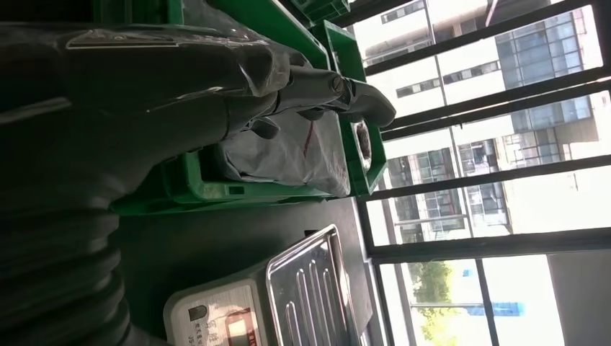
- Determine whether point (221,153) is located at a distance greater than 140 millimeters from the camera. Write 1 for yes and 0 for no.
= 1
